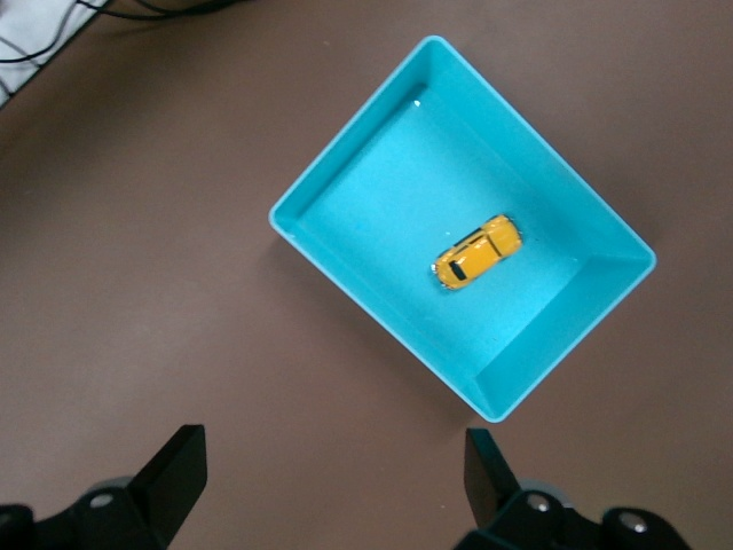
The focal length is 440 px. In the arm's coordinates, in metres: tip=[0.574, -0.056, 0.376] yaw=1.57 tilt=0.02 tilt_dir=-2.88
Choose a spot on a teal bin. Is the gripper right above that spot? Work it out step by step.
Teal bin: pixel (436, 157)
Going straight down, the gripper lands at: (359, 294)
Gap right in the image ≈ 0.095 m
Gap up in the image ≈ 0.165 m
Image right, in the arm's axes = (cos(yaw), sin(yaw)) = (cos(1.57), sin(1.57)) = (0.001, 1.000)
Image up, in the arm's axes = (-sin(yaw), cos(yaw)) = (-1.000, 0.001)
Move = gap right × image right + gap up × image up = 0.095 × (0.001, 1.000) + 0.165 × (-1.000, 0.001) = (-0.165, 0.095) m
Target = tip + move = (0.574, -0.056) + (-0.165, 0.095) = (0.409, 0.039) m
Distance to move = √((-0.165)² + 0.095²) = 0.190 m
Lined up (within 0.02 m)? 0.190 ≥ 0.02, so no
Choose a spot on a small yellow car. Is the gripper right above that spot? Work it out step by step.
Small yellow car: pixel (495, 241)
Going straight down, the gripper lands at: (359, 294)
Gap right in the image ≈ 0.158 m
Gap up in the image ≈ 0.065 m
Image right, in the arm's axes = (cos(yaw), sin(yaw)) = (cos(1.57), sin(1.57)) = (0.001, 1.000)
Image up, in the arm's axes = (-sin(yaw), cos(yaw)) = (-1.000, 0.001)
Move = gap right × image right + gap up × image up = 0.158 × (0.001, 1.000) + 0.065 × (-1.000, 0.001) = (-0.065, 0.158) m
Target = tip + move = (0.574, -0.056) + (-0.065, 0.158) = (0.509, 0.102) m
Distance to move = √((-0.065)² + 0.158²) = 0.171 m
Lined up (within 0.02 m)? 0.171 ≥ 0.02, so no
